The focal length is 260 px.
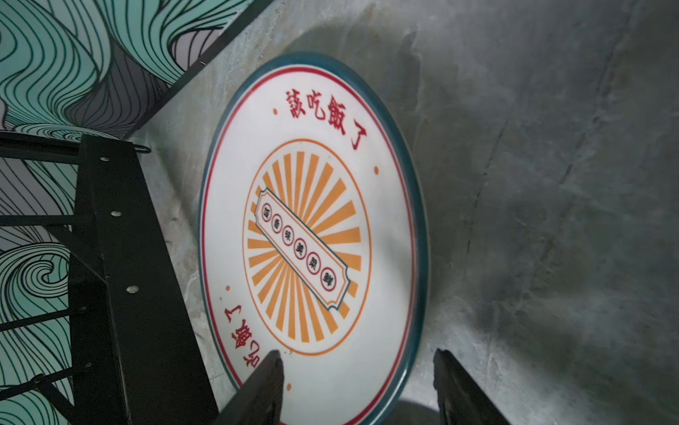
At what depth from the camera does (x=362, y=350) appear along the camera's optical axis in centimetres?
13.2

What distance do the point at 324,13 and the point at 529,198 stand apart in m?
0.156

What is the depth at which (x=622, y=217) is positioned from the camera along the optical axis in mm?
79

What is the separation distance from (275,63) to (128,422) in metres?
0.238

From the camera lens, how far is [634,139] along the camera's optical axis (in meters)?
0.078

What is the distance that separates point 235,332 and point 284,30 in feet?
0.696

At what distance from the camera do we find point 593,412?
3.25 inches

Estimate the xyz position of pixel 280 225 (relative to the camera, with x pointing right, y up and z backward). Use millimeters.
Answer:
(-39, -8, -182)

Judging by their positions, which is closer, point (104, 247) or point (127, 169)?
point (104, 247)

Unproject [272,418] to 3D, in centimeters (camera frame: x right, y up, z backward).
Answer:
(-2.1, -6.2, -8.6)

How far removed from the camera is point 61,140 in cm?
63.9

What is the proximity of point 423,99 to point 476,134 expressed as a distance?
3.0 centimetres

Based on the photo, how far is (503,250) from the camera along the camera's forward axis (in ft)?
0.331

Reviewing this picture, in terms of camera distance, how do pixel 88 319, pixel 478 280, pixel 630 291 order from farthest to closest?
1. pixel 88 319
2. pixel 478 280
3. pixel 630 291

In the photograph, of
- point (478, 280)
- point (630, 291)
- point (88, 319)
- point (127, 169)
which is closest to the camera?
point (630, 291)

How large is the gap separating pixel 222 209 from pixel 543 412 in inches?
8.80

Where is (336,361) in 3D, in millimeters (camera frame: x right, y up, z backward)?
(-1, -77, -145)

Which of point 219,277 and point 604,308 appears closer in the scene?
point 604,308

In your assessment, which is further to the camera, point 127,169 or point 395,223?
point 127,169

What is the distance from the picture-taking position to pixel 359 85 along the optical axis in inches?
4.56

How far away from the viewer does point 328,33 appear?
166 mm

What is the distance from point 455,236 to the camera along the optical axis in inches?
4.46

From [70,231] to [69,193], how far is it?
0.548 m
